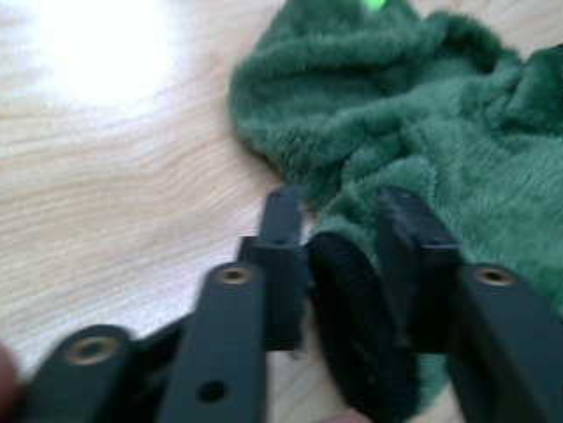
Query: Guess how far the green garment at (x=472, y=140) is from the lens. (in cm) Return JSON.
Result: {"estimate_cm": 13.4}
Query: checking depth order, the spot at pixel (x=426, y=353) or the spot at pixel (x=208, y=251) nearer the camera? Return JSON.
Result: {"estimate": "spot at pixel (x=426, y=353)"}
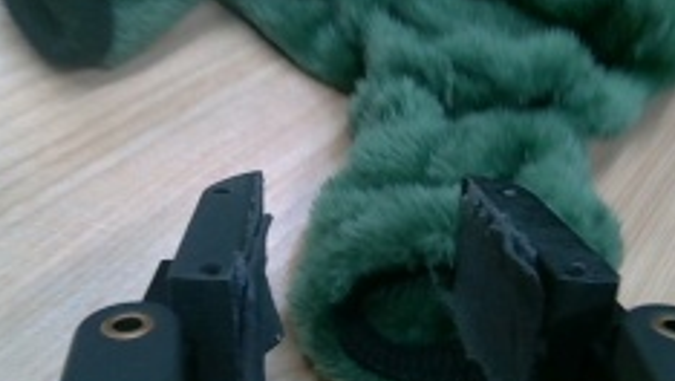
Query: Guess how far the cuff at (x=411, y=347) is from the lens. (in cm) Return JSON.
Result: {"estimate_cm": 10.7}
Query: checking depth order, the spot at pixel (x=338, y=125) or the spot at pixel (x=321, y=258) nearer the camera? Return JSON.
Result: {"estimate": "spot at pixel (x=321, y=258)"}
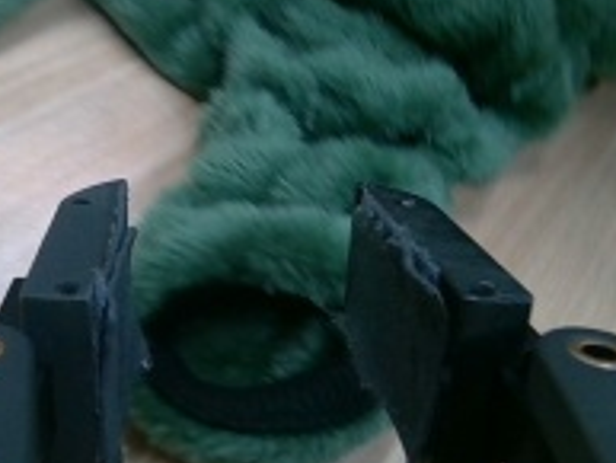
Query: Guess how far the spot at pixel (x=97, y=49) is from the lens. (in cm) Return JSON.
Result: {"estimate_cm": 15.9}
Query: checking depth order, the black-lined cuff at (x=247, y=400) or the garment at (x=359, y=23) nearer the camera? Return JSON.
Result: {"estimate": "black-lined cuff"}
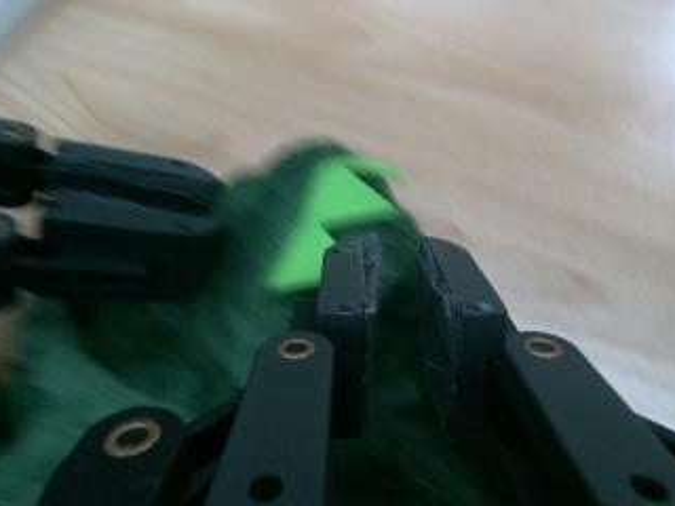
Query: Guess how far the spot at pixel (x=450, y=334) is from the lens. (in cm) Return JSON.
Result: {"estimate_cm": 7.5}
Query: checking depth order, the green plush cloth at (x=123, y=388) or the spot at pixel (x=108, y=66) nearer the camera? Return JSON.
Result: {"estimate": "green plush cloth at (x=123, y=388)"}
